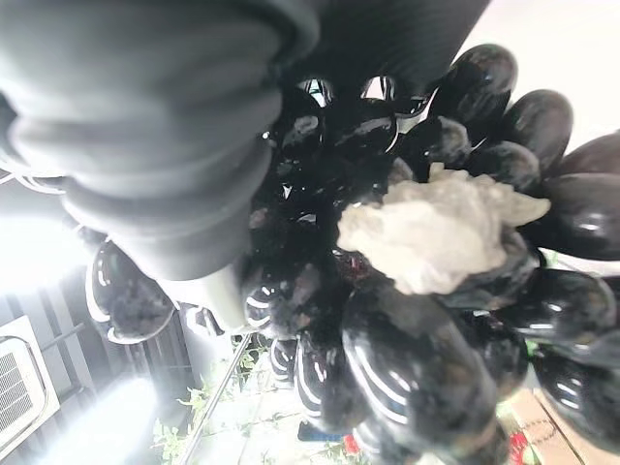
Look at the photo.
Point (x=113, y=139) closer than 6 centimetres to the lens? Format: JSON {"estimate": true}
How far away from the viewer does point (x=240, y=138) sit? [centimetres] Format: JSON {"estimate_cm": 4.9}
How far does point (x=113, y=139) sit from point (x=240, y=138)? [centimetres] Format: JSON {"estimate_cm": 1.8}
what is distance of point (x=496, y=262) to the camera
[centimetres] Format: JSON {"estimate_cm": 5.9}
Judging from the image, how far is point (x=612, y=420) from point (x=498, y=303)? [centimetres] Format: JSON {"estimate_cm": 3.5}
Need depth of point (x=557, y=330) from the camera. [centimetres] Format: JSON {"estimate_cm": 6.3}
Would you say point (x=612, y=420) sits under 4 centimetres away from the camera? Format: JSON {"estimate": false}
